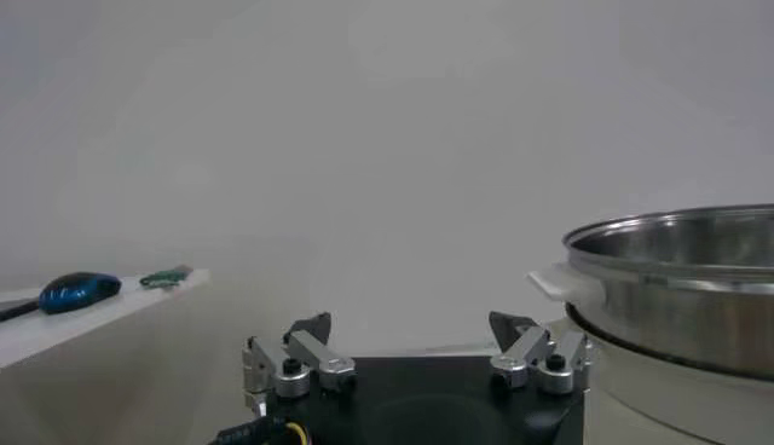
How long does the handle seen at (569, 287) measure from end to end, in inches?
2.9 in
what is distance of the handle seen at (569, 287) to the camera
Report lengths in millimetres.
341 mm
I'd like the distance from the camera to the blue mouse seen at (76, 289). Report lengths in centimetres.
47.3 cm
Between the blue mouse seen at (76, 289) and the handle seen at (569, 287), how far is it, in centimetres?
54.8 cm
